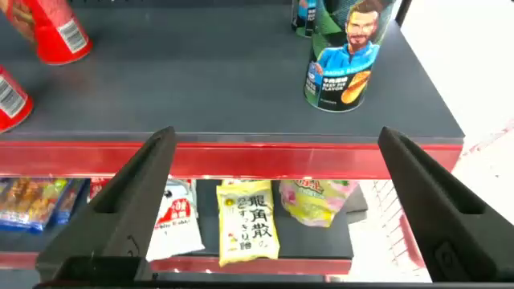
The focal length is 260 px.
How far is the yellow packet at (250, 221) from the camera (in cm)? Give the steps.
True size: about 12.6 cm
Opposite edges: (219, 226), (273, 218)
Size in the image = sqrt((273 - 219)^2 + (226 - 218)^2) = 55 px
Depth = focal length * true size / size in the image = 260 * 12.6 / 55 = 59.6 cm
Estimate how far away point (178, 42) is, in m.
0.38
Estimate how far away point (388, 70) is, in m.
0.33
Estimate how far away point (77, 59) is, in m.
0.35
